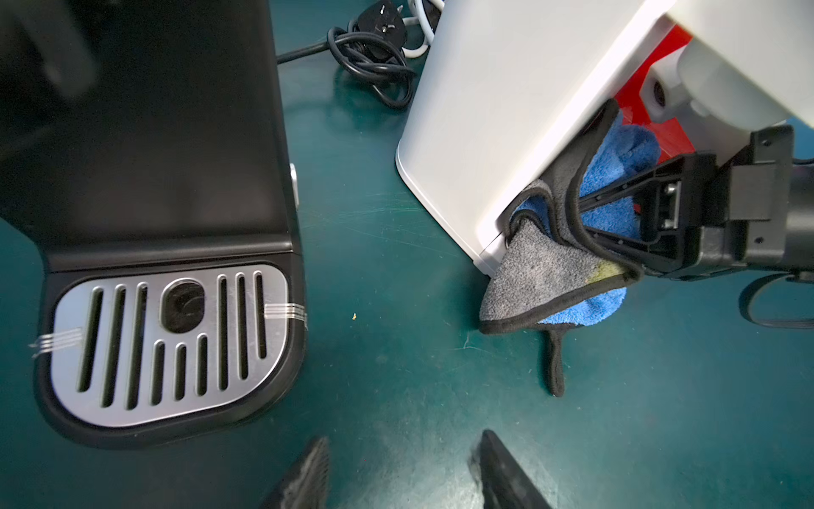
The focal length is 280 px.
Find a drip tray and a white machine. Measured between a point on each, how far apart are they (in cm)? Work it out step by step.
Drip tray: pixel (165, 345), depth ≈ 14.1 cm
White machine: pixel (527, 64), depth ≈ 13.4 cm
Offset across the image ≈ 21.6 cm
Depth offset = 14.1 - 13.4 = 0.7 cm
Distance = √(offset across the image² + depth offset²) = √(21.6² + 0.7²) = 21.6 cm
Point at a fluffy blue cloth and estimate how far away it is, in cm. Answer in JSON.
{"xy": [628, 152], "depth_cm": 19.0}
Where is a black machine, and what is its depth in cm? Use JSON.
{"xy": [148, 191], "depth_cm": 12.6}
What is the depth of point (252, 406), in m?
0.14
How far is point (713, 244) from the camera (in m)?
0.15
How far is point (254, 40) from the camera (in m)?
0.09
